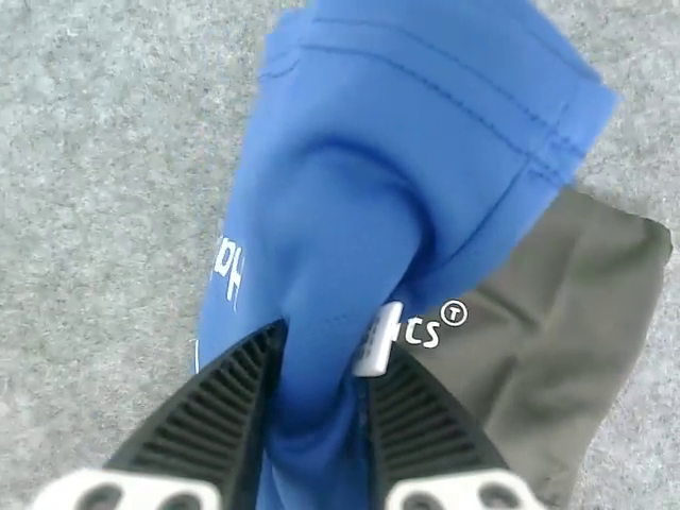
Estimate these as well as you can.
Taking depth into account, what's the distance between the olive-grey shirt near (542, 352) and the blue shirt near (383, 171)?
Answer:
160 mm
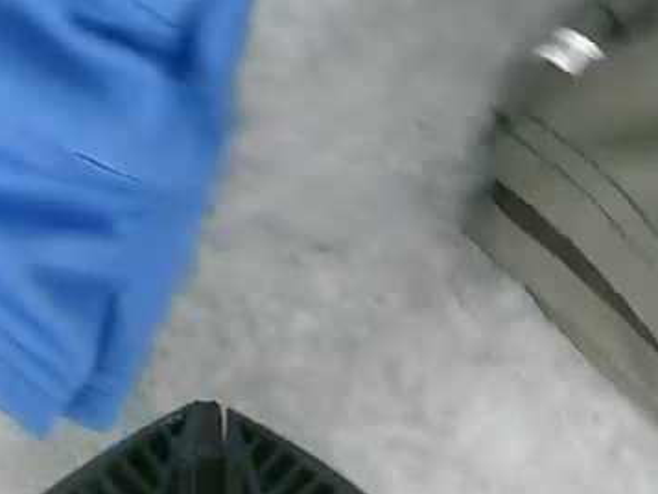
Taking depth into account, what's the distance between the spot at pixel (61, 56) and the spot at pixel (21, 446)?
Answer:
117 mm
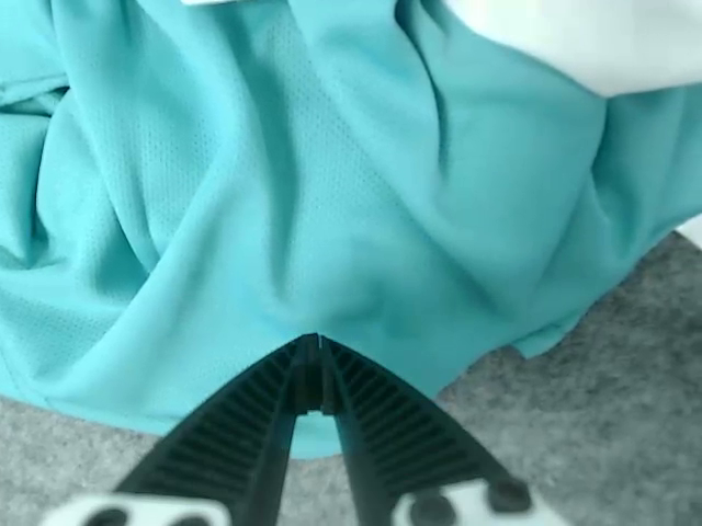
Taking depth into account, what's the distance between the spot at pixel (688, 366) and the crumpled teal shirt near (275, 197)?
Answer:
116 mm
